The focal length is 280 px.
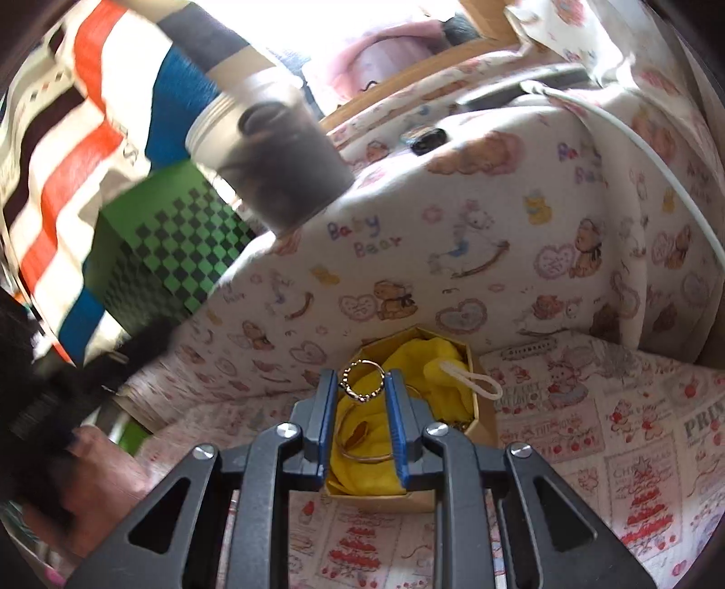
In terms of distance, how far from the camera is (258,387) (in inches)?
12.18

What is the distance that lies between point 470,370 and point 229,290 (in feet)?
0.598

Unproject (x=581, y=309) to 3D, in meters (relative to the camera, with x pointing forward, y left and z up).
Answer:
(0.146, -0.152, -0.003)

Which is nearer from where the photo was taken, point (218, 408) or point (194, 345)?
point (194, 345)

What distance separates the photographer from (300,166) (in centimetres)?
15.6

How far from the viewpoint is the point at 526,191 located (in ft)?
0.359

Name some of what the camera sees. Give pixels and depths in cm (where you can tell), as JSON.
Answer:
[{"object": "beaded ring", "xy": [360, 383]}, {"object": "small cardboard box", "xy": [480, 422], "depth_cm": 11.3}, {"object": "white cable", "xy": [657, 159]}, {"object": "thin bangle", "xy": [363, 456]}, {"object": "striped cloth", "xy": [68, 136]}]

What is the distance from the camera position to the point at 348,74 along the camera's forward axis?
0.773ft

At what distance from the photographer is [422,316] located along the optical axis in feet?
0.602

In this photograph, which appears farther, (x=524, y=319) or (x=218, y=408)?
(x=218, y=408)

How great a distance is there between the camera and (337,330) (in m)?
0.209

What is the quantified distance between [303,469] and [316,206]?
0.149m

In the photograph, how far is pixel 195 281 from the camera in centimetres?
21.3

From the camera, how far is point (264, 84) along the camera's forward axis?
0.121 m

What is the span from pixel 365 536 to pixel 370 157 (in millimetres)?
279

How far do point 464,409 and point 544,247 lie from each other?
0.327ft

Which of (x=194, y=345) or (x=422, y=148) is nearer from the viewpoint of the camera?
(x=422, y=148)

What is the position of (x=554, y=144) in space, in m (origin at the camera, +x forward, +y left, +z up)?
(0.091, -0.092, 0.076)
